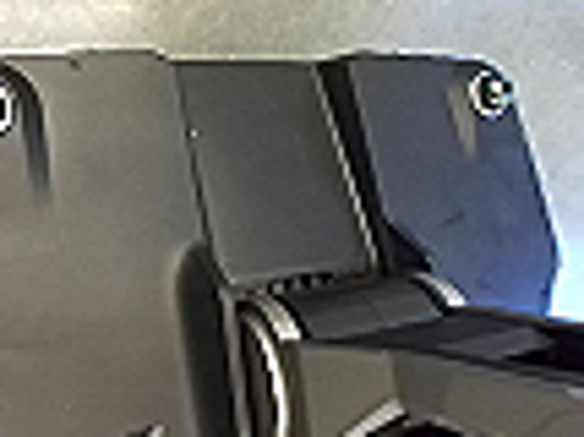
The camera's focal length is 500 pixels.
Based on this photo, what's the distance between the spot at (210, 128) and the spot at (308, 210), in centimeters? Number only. 13.3
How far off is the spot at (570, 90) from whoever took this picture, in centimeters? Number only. 116.4
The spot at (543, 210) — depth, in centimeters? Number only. 62.8
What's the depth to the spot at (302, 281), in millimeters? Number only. 494
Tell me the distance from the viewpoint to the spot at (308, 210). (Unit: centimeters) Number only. 52.5
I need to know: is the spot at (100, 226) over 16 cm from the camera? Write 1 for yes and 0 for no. 1
